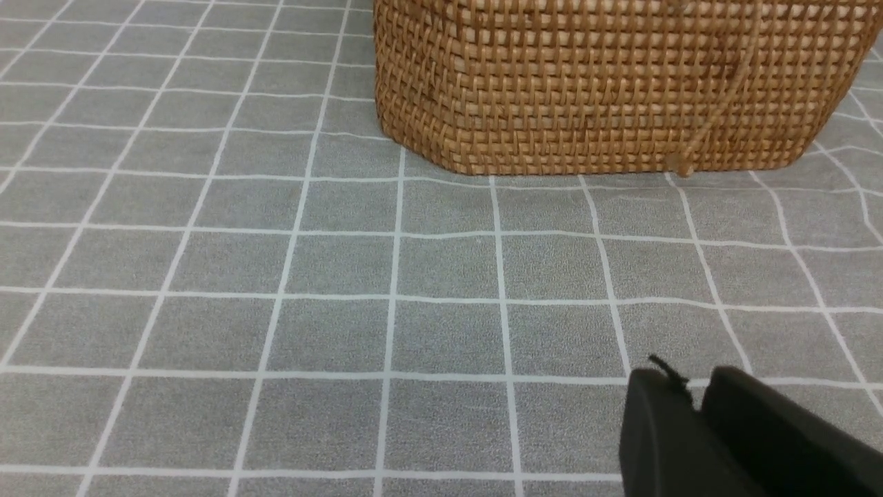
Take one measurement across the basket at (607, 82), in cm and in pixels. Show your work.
Real size ≈ 23.0 cm
Edges: (375, 88), (848, 88)
Apparent size = 848 - 375 = 473 px
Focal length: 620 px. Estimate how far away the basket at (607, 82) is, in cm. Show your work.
Depth = focal length * real size / apparent size = 620 * 23.0 / 473 = 30.1 cm
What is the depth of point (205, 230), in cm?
27.5
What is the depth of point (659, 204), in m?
0.31
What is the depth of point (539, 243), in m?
0.28
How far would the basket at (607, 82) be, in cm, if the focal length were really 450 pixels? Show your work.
Depth = focal length * real size / apparent size = 450 * 23.0 / 473 = 21.9 cm
